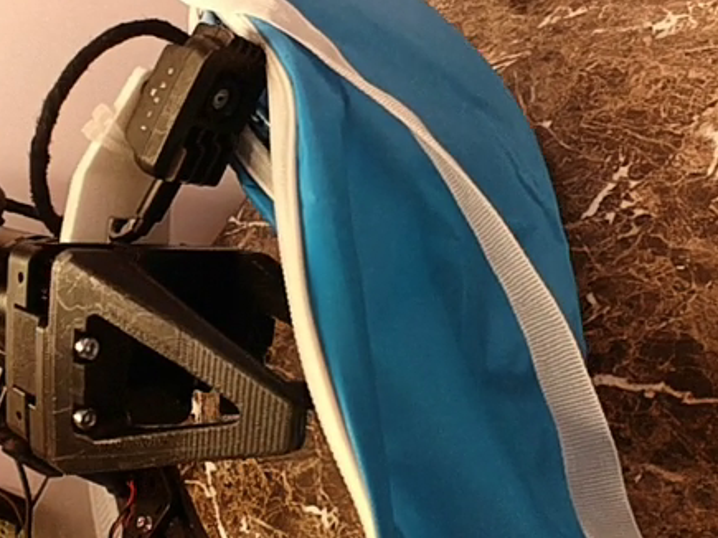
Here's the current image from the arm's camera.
farther-by the spot at pixel <467, 23> vs the spot at pixel <190, 393> ... 31.5cm.
the spot at pixel <697, 129> depth (from camera) ... 25.7cm.
the spot at pixel <309, 457> distance from lens ... 32.9cm.
range the spot at pixel <309, 457> to the spot at pixel <479, 17> ... 41.0cm.
camera range to the spot at pixel <479, 17> ... 48.8cm.
real distance the spot at pixel <467, 23> to the spot at pixel <697, 129> ... 29.6cm.
